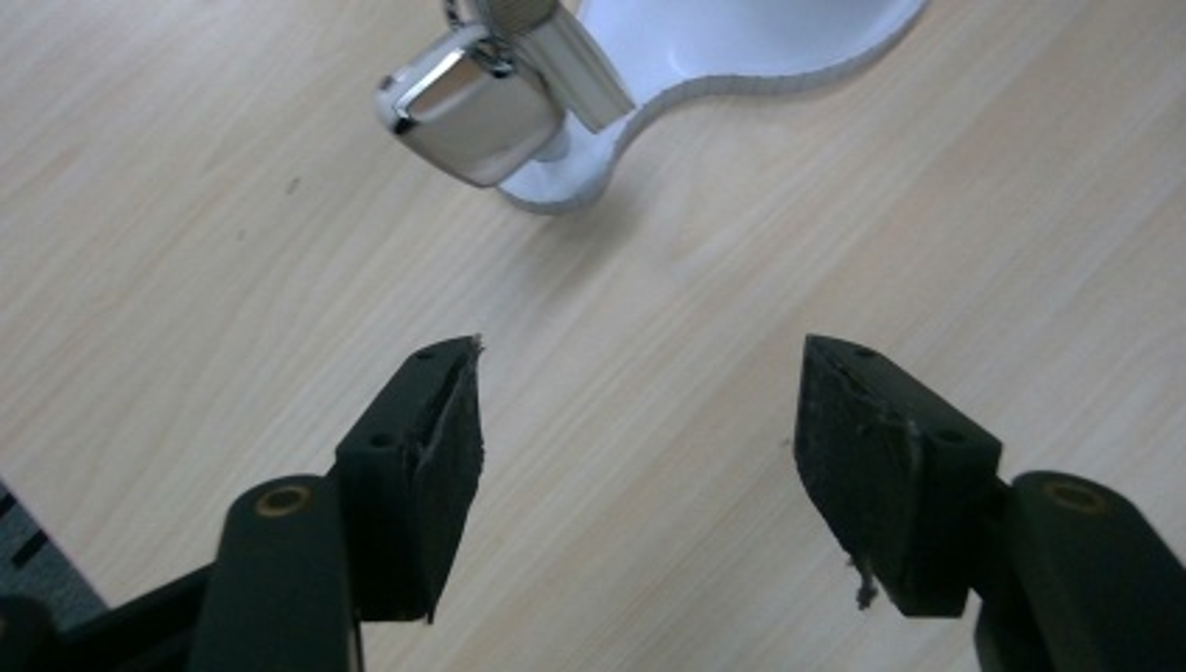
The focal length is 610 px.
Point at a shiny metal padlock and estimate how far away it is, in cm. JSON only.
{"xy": [471, 110], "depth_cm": 17.6}
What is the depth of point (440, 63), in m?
0.166
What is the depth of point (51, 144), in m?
0.292
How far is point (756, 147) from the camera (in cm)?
27.0
